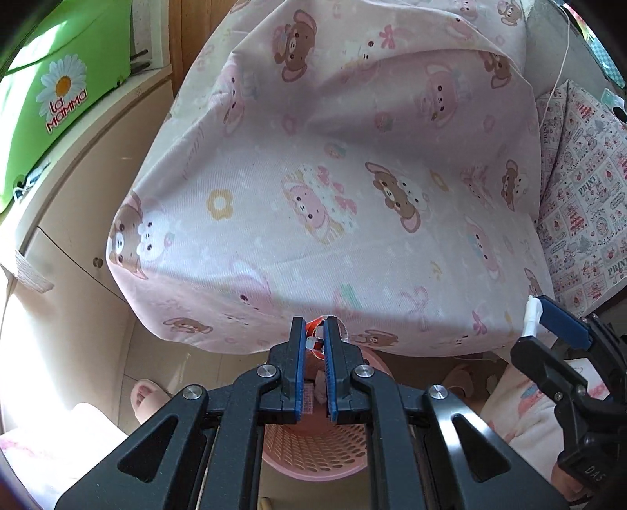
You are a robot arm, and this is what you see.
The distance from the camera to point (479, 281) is 8.2 inches.
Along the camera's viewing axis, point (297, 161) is 9.3 inches out.
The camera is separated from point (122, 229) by 6.3 inches.
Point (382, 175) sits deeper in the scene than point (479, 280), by 1.7 inches.
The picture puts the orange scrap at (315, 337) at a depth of 4.7 inches.
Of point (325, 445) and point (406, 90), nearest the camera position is point (406, 90).
